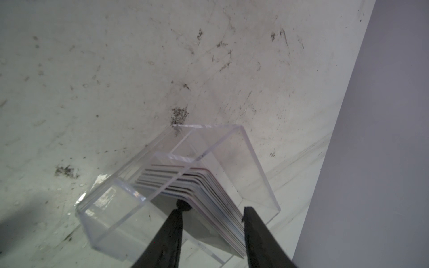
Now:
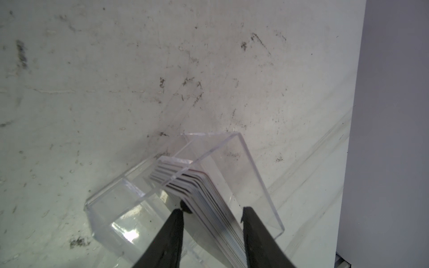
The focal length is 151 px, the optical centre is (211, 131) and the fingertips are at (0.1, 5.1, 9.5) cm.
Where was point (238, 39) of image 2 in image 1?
[270, 28]
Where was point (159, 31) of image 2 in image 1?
out of view
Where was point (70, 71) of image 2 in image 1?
out of view
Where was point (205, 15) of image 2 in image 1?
out of view
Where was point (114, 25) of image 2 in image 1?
out of view
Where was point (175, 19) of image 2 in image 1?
out of view
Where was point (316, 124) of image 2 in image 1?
[306, 134]
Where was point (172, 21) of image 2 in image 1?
out of view
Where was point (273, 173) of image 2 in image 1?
[265, 166]
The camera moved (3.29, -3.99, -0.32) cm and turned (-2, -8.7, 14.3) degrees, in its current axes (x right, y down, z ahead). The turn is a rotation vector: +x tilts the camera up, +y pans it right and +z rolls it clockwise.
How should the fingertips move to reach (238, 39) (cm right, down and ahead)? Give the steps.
Same point in image 1: (270, 28)
Lens distortion: small
Corrected for the turn = (270, 28) rotated by (2, 8.7, -14.3) degrees = (269, -2)
Disparity in y = -2 - 39 = -41 px
Pixels from centre = -2 - 131 = -133 px
Depth = (focal length · move down - pixels from centre · move ahead) / disparity = (151 · (-3.99) - (-133) · (-0.32)) / (-41) = (-602.49 - 42.56) / (-41) = -645.05 / (-41) = 15.7 cm
Right of the camera ≈ 2.8 cm
Down from the camera ≈ -8.9 cm
From the fingertips = (right, down, depth) - fingertips = (2.8, -8.9, 15.7) - (0.1, 5.1, 9.5) = (2.7, -14.0, 6.2) cm
Would the fingertips close on that exact spot? no
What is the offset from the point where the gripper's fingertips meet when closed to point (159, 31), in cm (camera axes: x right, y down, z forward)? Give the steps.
Same point in image 1: out of view, so can't triangulate
Depth by eye ≈ 12.5 cm
Right of the camera ≈ -4.3 cm
Down from the camera ≈ -7.7 cm
From the fingertips = (right, down, depth) - fingertips = (-4.3, -7.7, 12.5) - (0.1, 5.1, 9.5) = (-4.4, -12.8, 3.0) cm
Would the fingertips close on that exact spot? no
